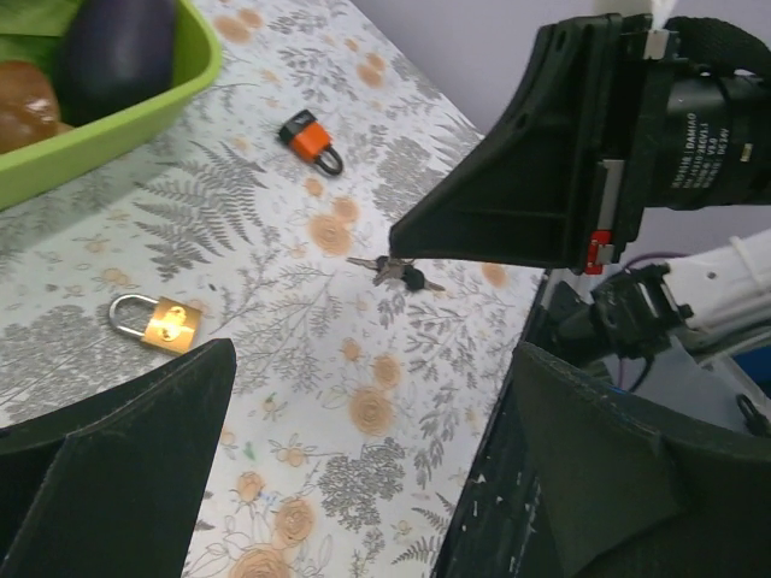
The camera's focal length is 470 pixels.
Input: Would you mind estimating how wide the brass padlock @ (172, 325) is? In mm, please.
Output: That'd be about 32 millimetres.
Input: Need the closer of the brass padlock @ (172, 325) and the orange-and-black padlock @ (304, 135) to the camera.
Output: Should be the brass padlock.
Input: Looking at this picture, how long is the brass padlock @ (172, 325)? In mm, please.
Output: around 58 millimetres
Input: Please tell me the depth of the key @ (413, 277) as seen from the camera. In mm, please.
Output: That's 484 millimetres.
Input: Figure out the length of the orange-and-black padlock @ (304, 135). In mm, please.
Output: Maybe 72 millimetres.
